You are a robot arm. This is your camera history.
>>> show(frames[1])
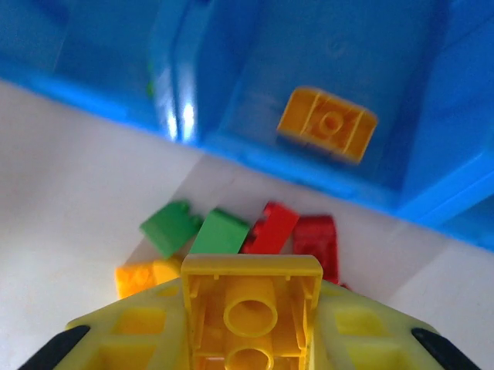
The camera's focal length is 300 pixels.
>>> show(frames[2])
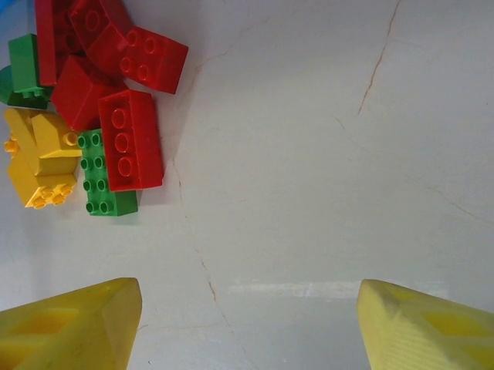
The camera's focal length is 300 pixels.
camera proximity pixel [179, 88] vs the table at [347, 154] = the table at [347, 154]
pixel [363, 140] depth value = 15.1 cm
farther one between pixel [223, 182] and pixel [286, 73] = pixel [223, 182]
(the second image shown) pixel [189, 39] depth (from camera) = 19.2 cm
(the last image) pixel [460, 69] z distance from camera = 13.0 cm
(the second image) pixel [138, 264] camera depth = 23.7 cm
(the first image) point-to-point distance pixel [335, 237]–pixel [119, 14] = 24.8 cm
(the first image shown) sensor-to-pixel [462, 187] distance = 14.9 cm
